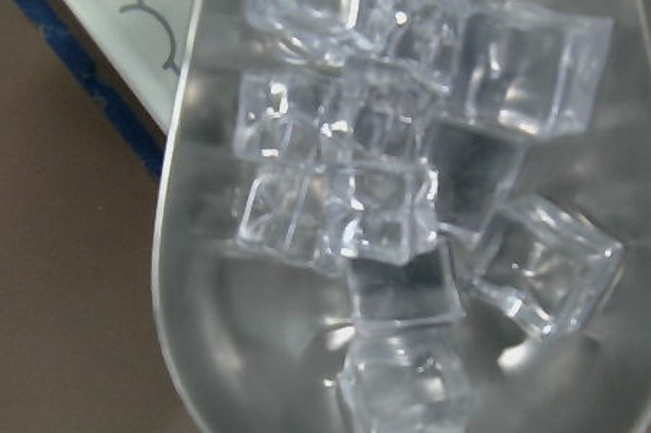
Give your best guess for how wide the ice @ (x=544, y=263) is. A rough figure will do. 3 centimeters
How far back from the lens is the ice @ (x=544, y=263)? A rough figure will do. 14 centimeters
